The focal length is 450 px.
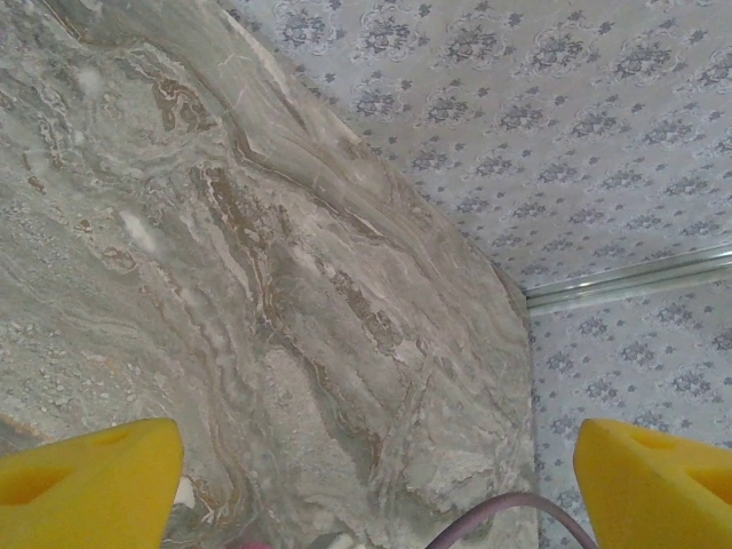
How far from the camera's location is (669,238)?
71.0 centimetres

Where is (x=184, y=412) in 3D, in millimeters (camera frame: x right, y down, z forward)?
(-129, 95, 308)

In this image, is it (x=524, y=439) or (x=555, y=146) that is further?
(x=524, y=439)

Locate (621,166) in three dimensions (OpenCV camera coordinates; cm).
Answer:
(32.9, -14.3, 58.5)

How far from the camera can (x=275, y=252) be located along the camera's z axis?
40.6cm

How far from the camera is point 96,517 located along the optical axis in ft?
0.217

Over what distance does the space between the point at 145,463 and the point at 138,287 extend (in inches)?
10.05

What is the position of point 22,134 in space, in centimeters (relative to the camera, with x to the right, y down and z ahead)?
(-21.4, -8.6, 27.2)

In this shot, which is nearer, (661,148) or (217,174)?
(217,174)

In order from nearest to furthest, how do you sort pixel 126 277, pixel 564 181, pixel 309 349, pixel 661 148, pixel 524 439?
pixel 126 277 → pixel 309 349 → pixel 661 148 → pixel 564 181 → pixel 524 439

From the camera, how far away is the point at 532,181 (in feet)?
2.049

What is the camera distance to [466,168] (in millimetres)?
615

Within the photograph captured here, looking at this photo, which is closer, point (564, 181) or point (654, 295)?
point (564, 181)

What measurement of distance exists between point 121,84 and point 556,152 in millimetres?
490

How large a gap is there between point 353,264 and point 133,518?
0.413 meters

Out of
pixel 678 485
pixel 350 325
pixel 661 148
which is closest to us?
pixel 678 485

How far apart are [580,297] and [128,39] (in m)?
0.802

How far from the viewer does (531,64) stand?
1.545 feet

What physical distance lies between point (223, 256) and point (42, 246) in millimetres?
123

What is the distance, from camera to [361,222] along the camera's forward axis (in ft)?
1.689

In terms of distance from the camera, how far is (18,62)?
0.280m

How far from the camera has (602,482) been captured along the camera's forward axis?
0.086 metres

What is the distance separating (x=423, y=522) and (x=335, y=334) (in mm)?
226
